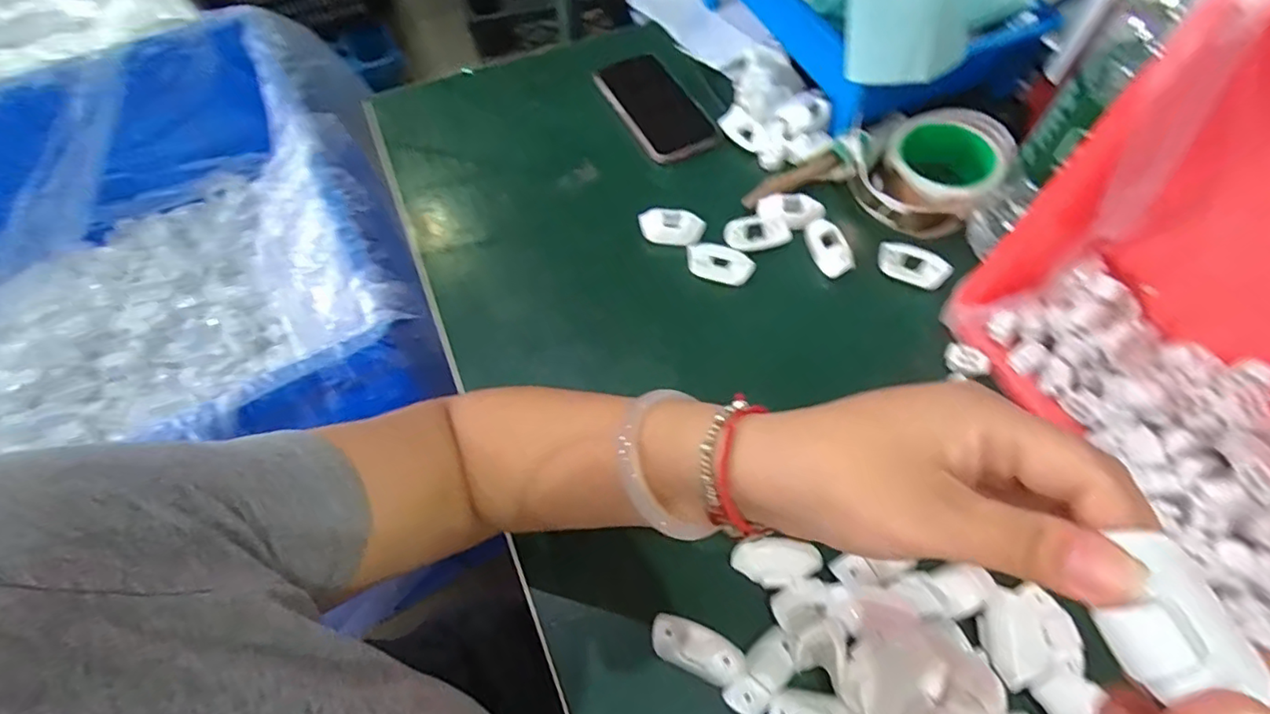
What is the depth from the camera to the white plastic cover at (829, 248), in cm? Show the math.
Edge pixels: (813, 221), (843, 274)
True size across the line of sight ≈ 5.2 cm
Size in the image = sqrt((843 - 813)^2 + (274 - 221)^2) = 61 px
Focal length ≈ 590 px
Depth = focal length * true size / size in the image = 590 * 5.2 / 61 = 50.3 cm
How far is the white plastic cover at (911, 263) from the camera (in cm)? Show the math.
Edge pixels: (879, 248), (952, 274)
True size across the line of sight ≈ 6.5 cm
Size in the image = sqrt((952 - 879)^2 + (274 - 248)^2) = 77 px
Depth = focal length * true size / size in the image = 590 * 6.5 / 77 = 49.8 cm
